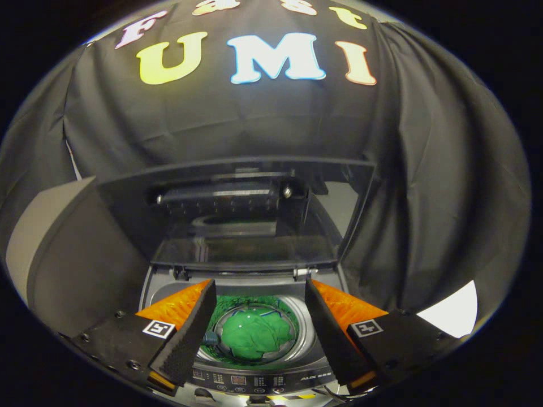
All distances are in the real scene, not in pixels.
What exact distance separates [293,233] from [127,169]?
2.851ft

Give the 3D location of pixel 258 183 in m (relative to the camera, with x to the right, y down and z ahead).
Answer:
(-0.013, -0.024, 0.190)

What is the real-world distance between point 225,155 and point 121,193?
570mm

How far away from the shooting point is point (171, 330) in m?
0.058

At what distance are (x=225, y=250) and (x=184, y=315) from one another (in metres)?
0.185

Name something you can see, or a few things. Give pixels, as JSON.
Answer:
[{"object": "grey panel", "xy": [61, 249]}, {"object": "green garment", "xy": [253, 336]}, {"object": "small top-loading washing machine", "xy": [259, 381]}]

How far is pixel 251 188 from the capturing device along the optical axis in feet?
0.612

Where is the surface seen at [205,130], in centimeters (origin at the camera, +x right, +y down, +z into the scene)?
(-25.7, -33.4, 64.5)

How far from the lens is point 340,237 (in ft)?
0.868

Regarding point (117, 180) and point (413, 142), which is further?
point (413, 142)

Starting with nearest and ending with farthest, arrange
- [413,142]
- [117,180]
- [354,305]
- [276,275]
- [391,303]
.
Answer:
[354,305] → [117,180] → [276,275] → [413,142] → [391,303]

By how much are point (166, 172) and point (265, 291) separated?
0.259m

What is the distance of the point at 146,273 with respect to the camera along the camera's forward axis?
29.1cm

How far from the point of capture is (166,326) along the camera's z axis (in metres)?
0.060

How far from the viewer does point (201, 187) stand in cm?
18.8

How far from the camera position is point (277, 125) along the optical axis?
657mm

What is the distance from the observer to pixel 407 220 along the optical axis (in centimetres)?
63.3

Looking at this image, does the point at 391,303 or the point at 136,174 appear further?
the point at 391,303
